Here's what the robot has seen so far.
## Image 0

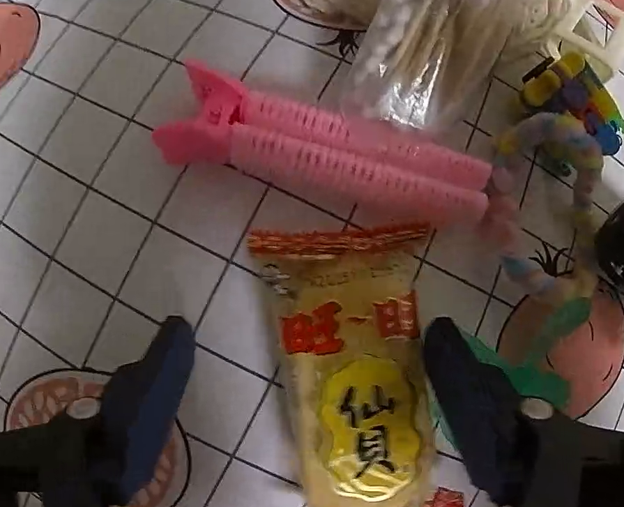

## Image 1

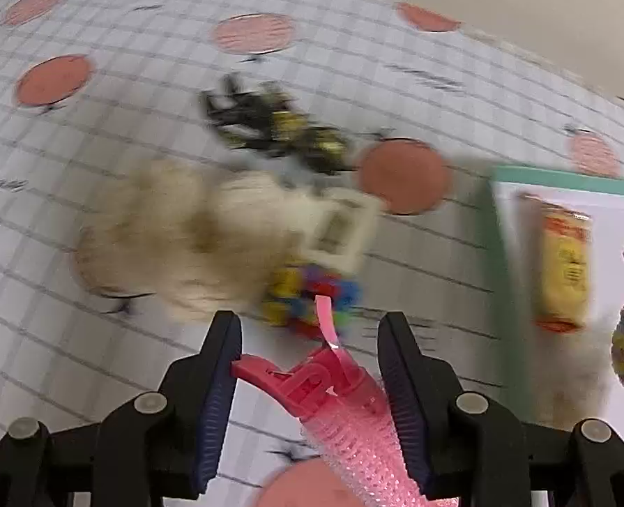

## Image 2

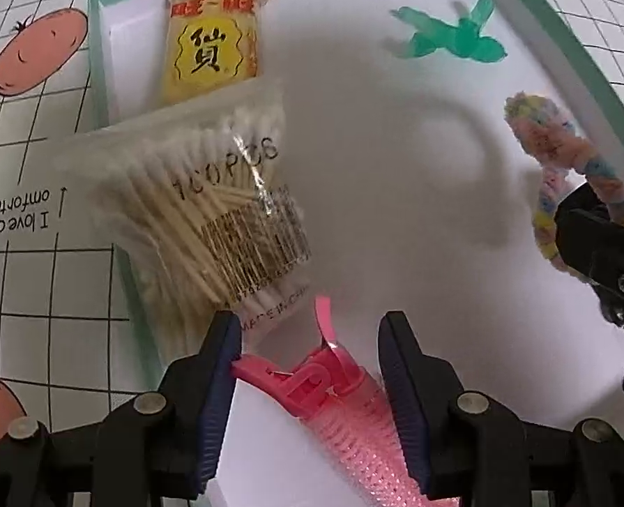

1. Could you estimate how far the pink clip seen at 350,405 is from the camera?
About 11.2 centimeters
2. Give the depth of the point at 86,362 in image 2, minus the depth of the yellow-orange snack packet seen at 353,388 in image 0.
3.6 centimeters
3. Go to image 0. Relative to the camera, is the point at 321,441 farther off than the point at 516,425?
Yep
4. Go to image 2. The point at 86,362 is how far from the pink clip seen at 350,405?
About 10.7 centimeters
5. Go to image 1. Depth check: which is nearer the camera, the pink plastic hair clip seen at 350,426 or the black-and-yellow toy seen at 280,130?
The pink plastic hair clip
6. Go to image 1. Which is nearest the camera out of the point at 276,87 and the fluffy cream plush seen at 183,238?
The fluffy cream plush seen at 183,238
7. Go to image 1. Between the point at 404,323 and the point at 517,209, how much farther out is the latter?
About 16.8 centimeters
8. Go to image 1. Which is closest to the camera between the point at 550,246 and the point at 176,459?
The point at 176,459
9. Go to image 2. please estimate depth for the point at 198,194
About 12.3 centimeters
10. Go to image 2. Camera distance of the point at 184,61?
About 15.5 centimeters
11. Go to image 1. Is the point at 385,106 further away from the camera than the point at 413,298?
Yep
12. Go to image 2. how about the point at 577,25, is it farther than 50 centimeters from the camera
Nope
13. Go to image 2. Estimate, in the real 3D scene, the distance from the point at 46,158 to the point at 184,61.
About 8.6 centimeters
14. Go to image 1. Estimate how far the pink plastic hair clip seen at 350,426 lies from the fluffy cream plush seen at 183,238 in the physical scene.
About 13.3 centimeters
